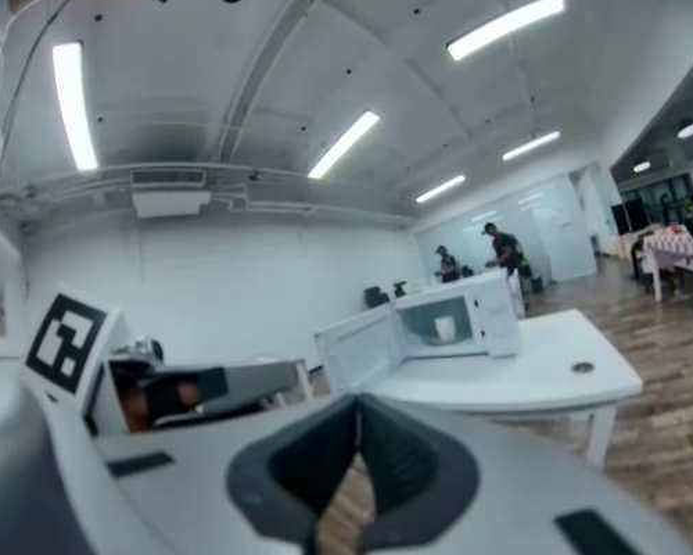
distance from camera to point column 257, row 214: 3.5 m
distance point column 257, row 214 to point column 194, row 128: 1.7 m
straight-line distance point column 175, row 179 to point column 438, row 228: 5.9 m
point column 487, row 330 depth: 0.5 m
